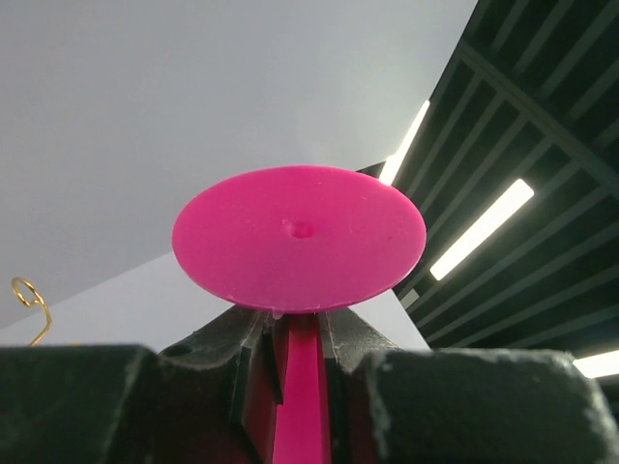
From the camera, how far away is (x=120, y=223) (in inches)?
30.06

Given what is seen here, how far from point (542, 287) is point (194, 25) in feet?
9.070

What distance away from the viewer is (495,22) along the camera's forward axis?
7.502ft

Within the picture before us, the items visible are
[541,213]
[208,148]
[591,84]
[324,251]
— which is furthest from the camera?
[541,213]

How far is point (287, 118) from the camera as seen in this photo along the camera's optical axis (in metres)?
0.768

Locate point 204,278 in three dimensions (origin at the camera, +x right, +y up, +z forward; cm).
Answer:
(-2.7, -1.1, 9.5)

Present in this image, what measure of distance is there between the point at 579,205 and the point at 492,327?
4.002 ft

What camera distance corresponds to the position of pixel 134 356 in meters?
0.034

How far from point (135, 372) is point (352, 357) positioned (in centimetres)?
4.3

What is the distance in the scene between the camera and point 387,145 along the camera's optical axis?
3.577ft

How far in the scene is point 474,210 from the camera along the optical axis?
2802mm

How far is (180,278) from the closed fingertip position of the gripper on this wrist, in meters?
0.838

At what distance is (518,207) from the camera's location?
2.440 m

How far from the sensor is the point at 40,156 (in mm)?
552

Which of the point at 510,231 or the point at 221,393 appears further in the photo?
the point at 510,231

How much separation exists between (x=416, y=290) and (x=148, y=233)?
2930mm

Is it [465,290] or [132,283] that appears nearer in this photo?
[132,283]

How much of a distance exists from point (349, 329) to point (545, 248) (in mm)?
2813

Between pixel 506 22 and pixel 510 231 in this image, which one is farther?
pixel 510 231

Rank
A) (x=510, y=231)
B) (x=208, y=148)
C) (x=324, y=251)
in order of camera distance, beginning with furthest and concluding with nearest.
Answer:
(x=510, y=231) > (x=208, y=148) > (x=324, y=251)

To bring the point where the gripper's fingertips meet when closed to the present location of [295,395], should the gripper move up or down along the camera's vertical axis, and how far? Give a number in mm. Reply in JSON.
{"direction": "down", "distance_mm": 33}

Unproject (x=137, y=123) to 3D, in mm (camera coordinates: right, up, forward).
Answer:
(-277, 177, 592)

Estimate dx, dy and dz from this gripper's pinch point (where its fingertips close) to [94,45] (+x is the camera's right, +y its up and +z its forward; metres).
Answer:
(-0.270, 0.254, 0.319)

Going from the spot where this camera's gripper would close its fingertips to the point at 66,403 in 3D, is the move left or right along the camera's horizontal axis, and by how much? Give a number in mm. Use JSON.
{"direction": "left", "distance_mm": 16}

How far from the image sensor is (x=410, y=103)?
38.21 inches

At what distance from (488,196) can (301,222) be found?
2.850 metres

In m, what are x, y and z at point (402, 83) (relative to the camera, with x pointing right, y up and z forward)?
(0.207, 0.354, 0.877)
